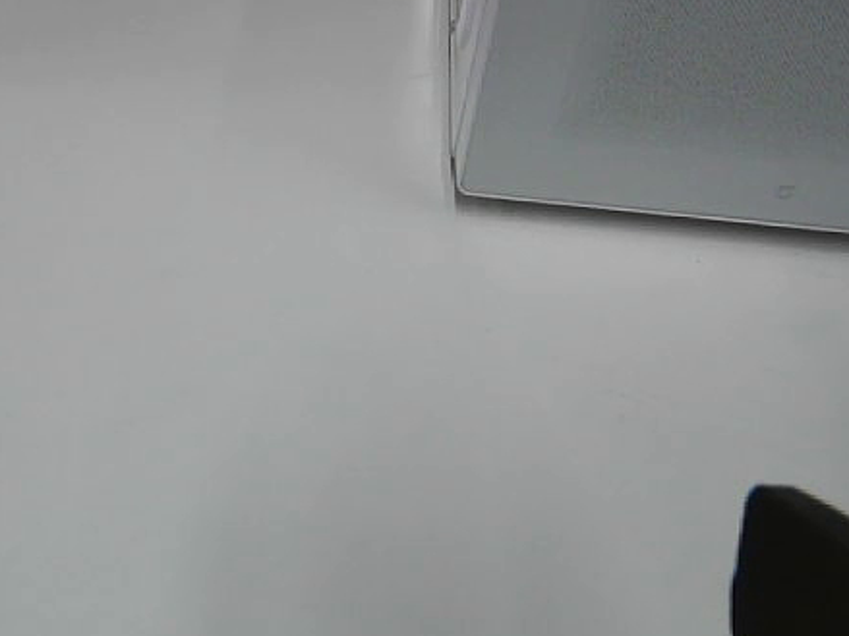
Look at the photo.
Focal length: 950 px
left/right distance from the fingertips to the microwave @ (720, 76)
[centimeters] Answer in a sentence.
Centering the tool tip on the microwave @ (720, 76) calls for a sideways translation of 17.7 centimeters right.

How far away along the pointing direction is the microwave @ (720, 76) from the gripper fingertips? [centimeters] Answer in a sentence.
Looking down the gripper's axis, the fingertips are behind the microwave @ (720, 76) by 36.2 centimeters.

